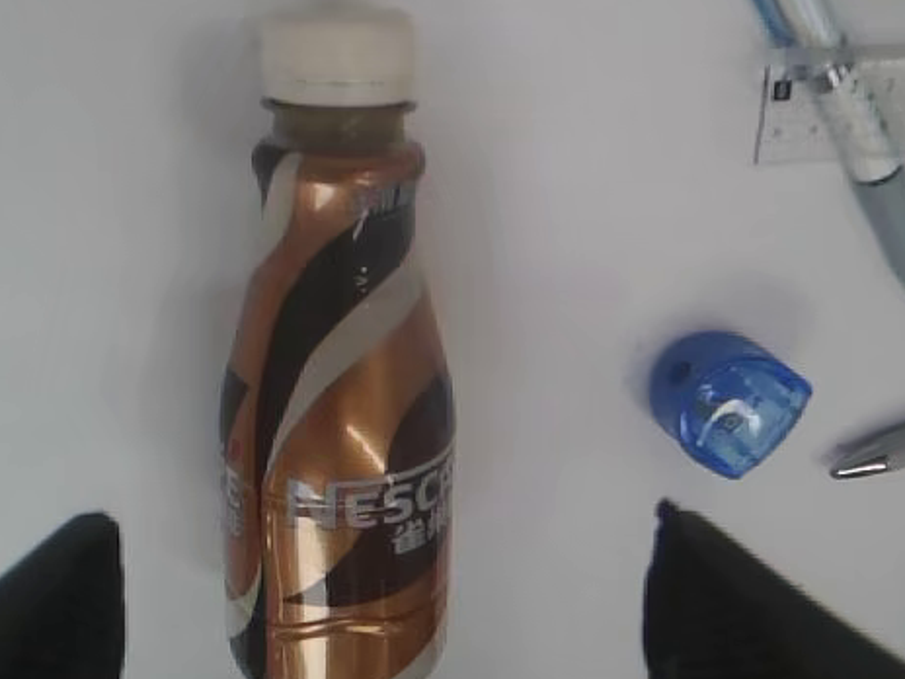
(1) In the image from the wrist camera, what shift lines the gripper up on the white cap? A rough figure will do. Answer in a sentence.
Solution: Getting the TCP in line with the white cap takes 9 millimetres to the left and 55 millimetres up.
(2) Tell me the distance from the viewpoint to the white cap. A rough figure will do. Answer in a sentence.
Solution: In camera coordinates, the white cap has a depth of 185 millimetres.
